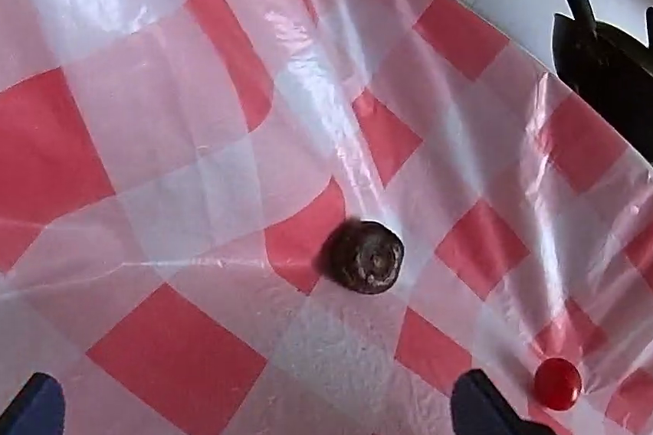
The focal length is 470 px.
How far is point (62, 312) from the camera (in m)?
0.164
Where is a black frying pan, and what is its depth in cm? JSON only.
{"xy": [625, 78], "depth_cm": 39.3}
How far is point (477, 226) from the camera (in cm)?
31.2
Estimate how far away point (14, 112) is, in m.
0.121
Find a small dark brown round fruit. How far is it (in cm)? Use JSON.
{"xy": [361, 250], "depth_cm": 25.8}
